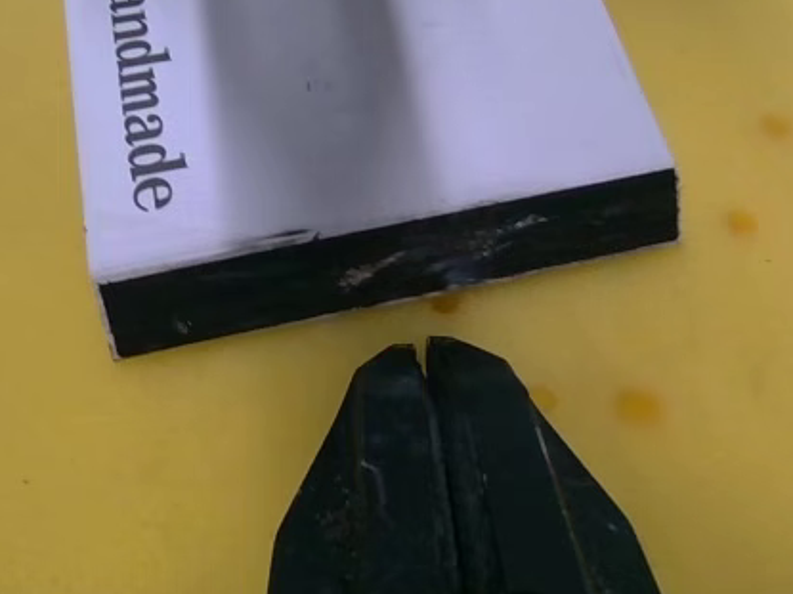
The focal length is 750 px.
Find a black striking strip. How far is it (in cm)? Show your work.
Pixel: (312, 279)
Edges: (108, 321), (676, 203)
Apparent span = √((676 - 108)² + (321 - 203)²) = 580 px
True span ≈ 8.5 cm
Distance = focal length × true span / apparent span = 750 × 8.5 / 580 = 11.0 cm
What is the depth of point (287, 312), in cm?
10.7
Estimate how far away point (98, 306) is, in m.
0.10
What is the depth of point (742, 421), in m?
0.10
